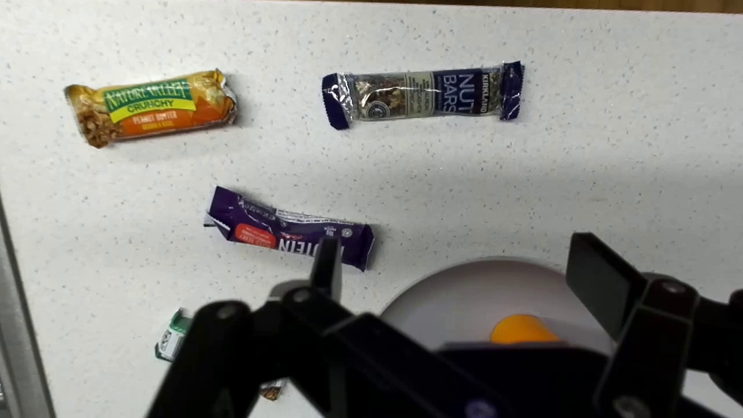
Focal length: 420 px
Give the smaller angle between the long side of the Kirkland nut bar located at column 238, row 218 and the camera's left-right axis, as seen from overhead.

17 deg

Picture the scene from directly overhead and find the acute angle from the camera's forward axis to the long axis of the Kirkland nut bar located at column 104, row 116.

83 deg

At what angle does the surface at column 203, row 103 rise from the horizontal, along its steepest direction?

6 deg

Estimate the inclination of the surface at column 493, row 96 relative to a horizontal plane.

11 deg

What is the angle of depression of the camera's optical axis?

72 deg

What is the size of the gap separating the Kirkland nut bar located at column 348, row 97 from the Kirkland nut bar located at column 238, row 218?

7.6cm

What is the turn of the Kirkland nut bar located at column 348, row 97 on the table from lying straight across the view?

4 deg

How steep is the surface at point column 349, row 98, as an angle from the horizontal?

17 deg

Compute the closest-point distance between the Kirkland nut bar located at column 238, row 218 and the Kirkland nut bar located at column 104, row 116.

5.1cm

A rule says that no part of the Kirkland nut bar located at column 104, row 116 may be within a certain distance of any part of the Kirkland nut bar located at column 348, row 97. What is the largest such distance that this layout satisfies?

6.9cm

